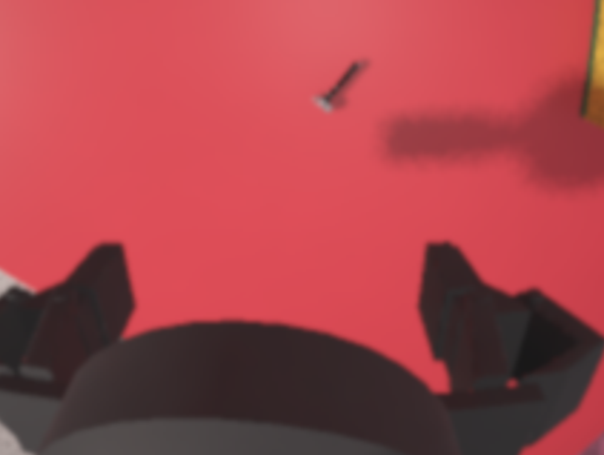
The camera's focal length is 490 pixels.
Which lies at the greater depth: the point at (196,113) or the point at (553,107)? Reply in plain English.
I'd go with the point at (553,107).
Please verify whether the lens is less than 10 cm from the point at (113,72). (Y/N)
N
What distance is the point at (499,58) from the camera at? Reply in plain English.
I'd say 26.2 cm.
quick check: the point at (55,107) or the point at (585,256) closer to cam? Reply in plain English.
It looks like the point at (55,107) is nearer.
